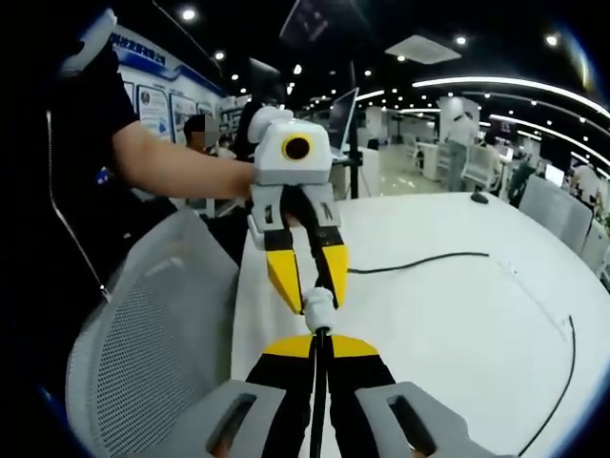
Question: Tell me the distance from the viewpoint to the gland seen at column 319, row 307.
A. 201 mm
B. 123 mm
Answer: B

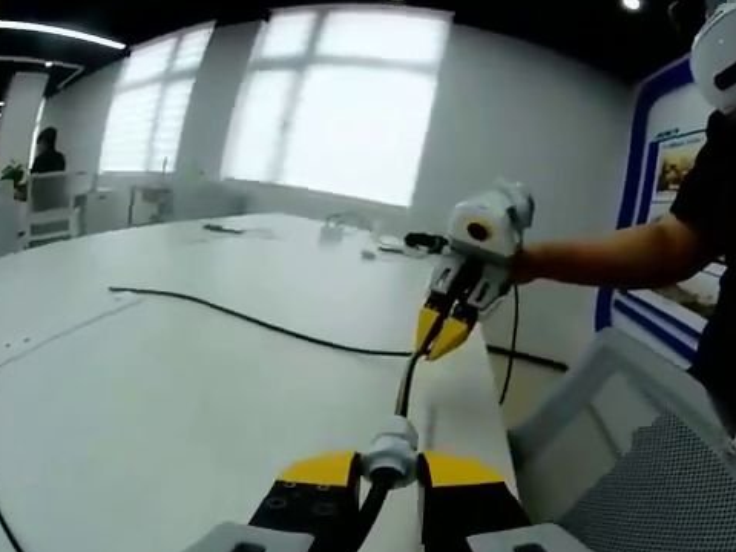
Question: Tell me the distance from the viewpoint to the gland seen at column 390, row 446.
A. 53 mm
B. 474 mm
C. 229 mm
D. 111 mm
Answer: D

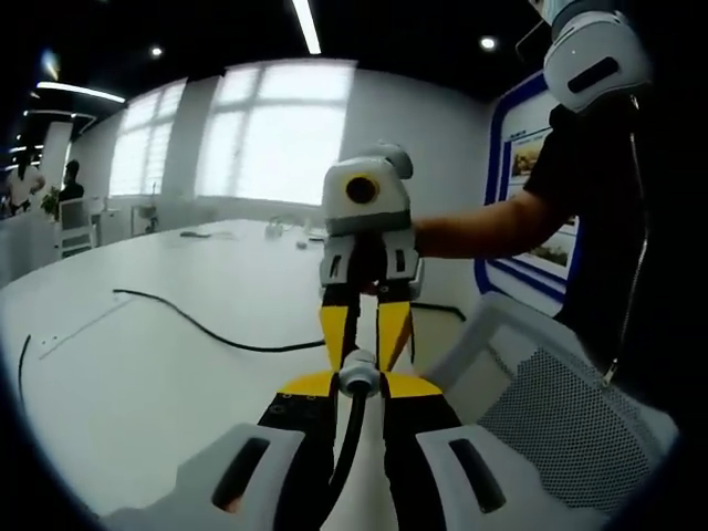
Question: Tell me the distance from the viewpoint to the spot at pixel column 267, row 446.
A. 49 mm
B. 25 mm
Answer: A

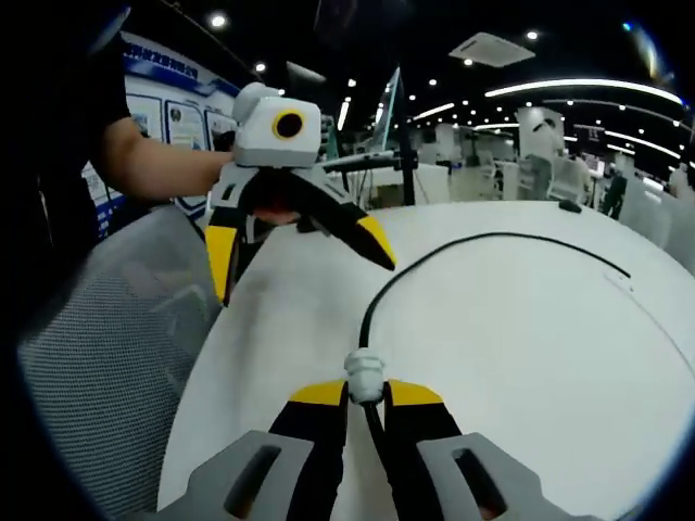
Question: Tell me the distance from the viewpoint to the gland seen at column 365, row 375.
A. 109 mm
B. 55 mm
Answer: A

